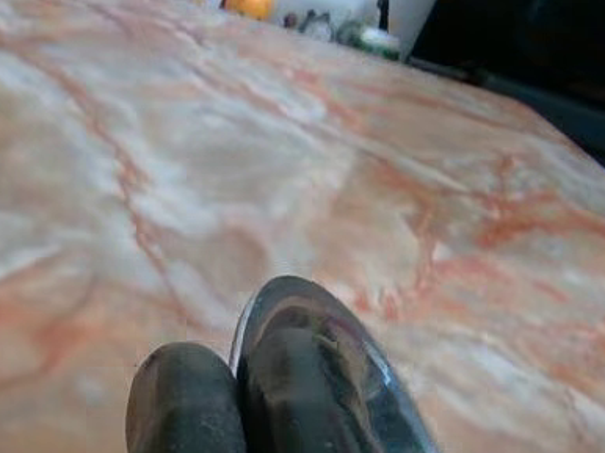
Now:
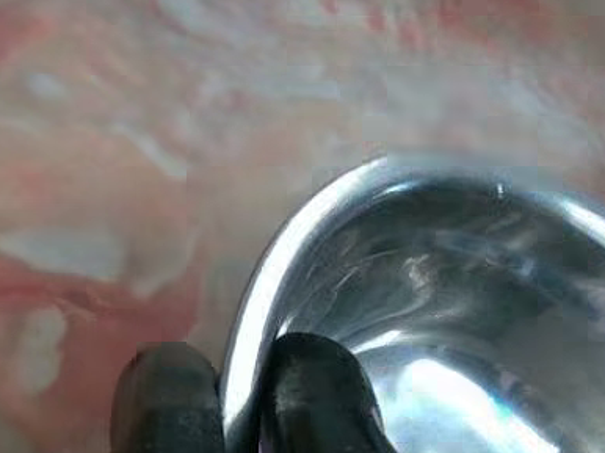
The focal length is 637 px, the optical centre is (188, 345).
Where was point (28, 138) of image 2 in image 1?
[78, 437]
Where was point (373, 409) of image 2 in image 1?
on the gripper
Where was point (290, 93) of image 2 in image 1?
hidden
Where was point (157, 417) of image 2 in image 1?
on the gripper
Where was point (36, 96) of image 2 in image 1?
[84, 397]
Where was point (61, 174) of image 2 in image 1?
out of view
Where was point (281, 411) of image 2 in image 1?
on the gripper
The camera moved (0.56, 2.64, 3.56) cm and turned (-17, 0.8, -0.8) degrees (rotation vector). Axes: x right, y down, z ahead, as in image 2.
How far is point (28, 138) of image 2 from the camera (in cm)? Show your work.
Same point in image 1: (78, 437)
Lens distortion: small
Corrected for the turn = (78, 437) rotated by (17, -0.8, 0.8) degrees = (69, 245)
Parallax in y = 245 - 138 = 107 px
Pixels from centre = 245 - 345 = -100 px
Depth = (focal length * move down - pixels from centre * move ahead) / parallax = (637 * 2.64 - (-100) * 3.56) / 107 = (1681.68 - (-356)) / 107 = 2037.68 / 107 = 19.0 cm
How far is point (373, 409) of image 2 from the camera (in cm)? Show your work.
Same point in image 1: it moves with the camera, so can't triangulate
Depth ≈ 7.9 cm
